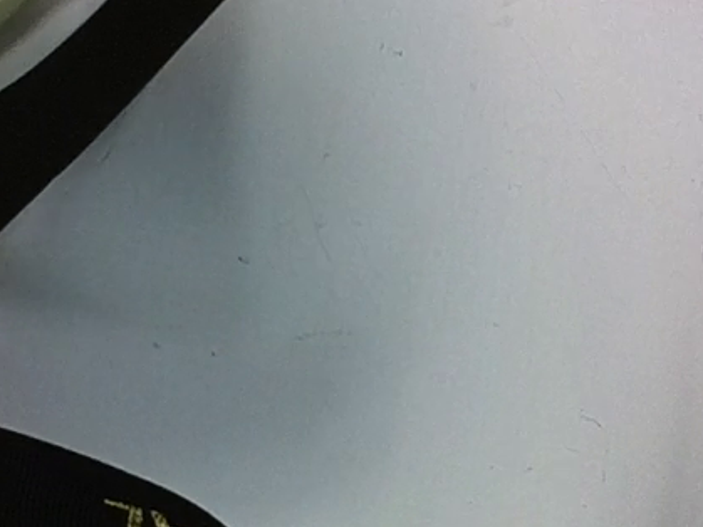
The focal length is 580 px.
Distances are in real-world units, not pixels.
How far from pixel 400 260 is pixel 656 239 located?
0.373 feet

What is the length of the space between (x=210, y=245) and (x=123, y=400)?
45 mm

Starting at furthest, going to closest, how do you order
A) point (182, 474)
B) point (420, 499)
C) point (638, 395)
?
point (638, 395)
point (420, 499)
point (182, 474)

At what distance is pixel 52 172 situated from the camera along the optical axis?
12.8cm

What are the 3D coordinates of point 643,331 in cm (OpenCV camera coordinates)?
(11.1, 2.3, 19.9)

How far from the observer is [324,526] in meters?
0.150

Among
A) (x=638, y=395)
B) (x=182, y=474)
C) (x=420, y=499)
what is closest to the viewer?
(x=182, y=474)

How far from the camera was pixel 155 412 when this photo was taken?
13.6cm

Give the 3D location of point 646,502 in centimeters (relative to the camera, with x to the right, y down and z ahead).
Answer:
(12.2, 9.2, 19.9)

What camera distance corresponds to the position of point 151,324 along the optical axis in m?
0.137

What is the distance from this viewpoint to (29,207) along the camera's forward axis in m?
0.127

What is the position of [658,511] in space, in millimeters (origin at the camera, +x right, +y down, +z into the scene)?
(131, 97, 202)

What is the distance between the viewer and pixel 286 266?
15.1 centimetres

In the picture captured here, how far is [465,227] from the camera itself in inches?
6.75

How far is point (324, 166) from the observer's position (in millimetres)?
156

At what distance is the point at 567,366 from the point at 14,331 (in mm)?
168

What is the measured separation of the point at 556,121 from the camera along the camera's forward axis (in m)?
0.189

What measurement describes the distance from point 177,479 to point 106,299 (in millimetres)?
50

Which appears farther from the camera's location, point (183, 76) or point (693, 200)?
point (693, 200)

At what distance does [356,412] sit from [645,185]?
0.465 feet

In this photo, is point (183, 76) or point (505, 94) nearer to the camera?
point (183, 76)

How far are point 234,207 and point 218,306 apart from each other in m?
0.026

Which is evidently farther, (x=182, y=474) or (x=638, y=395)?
(x=638, y=395)
